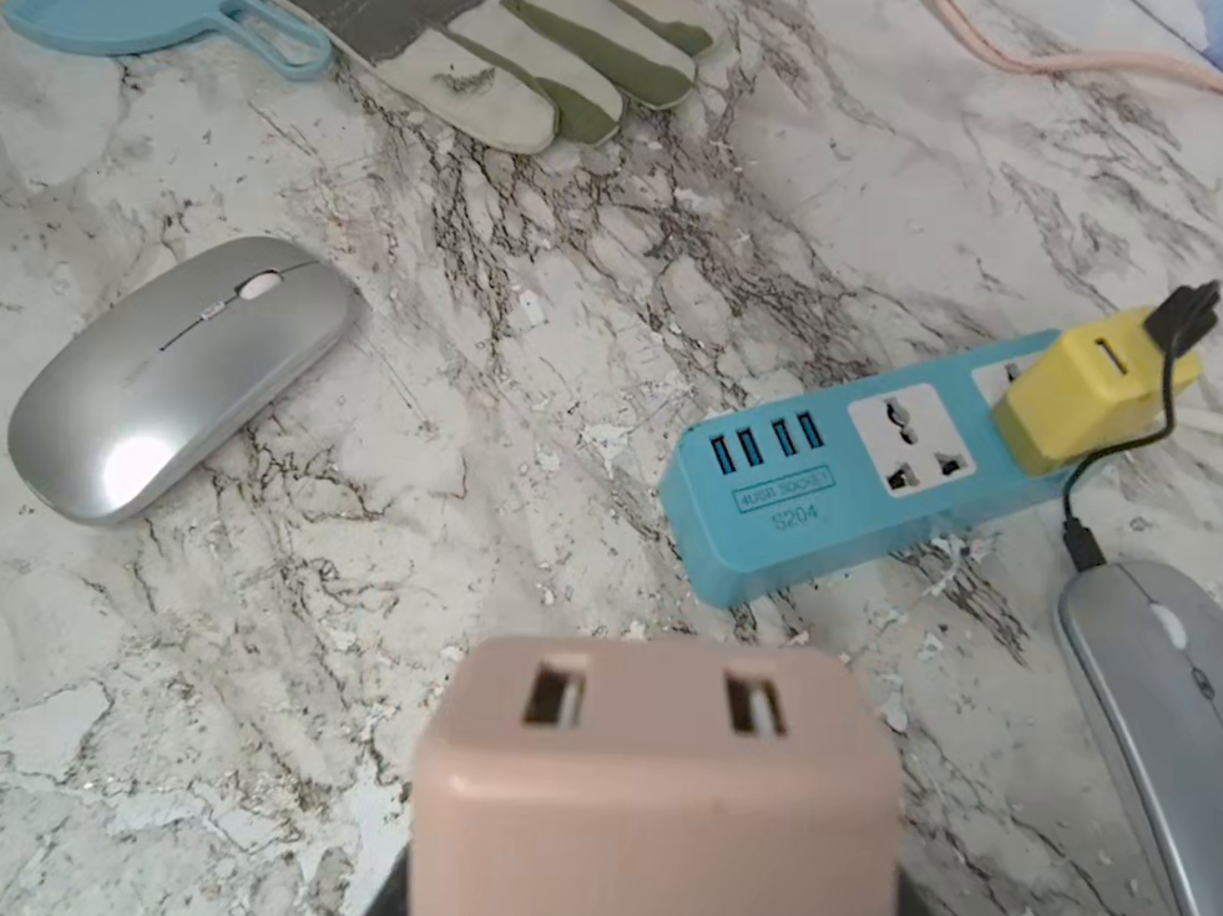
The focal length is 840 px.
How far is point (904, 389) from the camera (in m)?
0.284
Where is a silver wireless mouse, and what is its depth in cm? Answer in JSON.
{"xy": [206, 340], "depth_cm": 26.7}
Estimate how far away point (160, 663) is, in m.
0.243
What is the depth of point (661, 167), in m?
0.360
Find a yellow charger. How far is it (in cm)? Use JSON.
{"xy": [1086, 398], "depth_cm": 24.2}
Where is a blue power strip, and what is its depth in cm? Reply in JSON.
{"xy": [804, 485], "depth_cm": 26.3}
